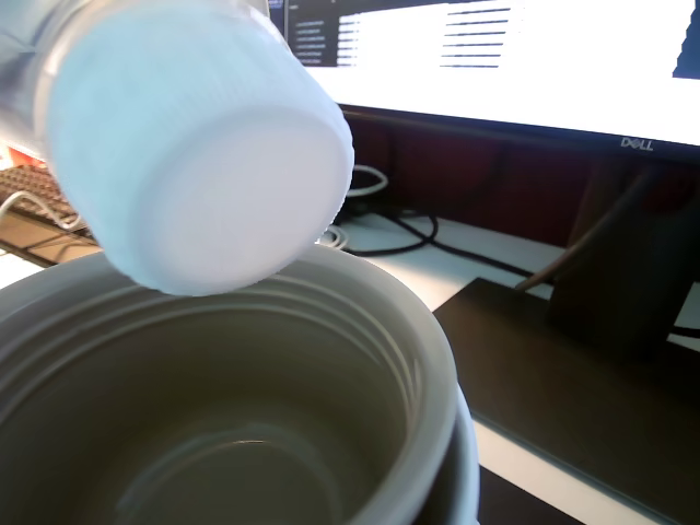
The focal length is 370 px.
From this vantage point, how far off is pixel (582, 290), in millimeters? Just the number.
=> 265
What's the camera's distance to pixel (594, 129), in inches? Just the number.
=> 7.0
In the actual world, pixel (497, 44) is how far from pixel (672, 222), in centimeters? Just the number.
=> 15.1
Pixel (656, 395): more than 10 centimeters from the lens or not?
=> yes
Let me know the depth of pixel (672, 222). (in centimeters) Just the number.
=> 22.1
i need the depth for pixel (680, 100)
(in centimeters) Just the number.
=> 15.3
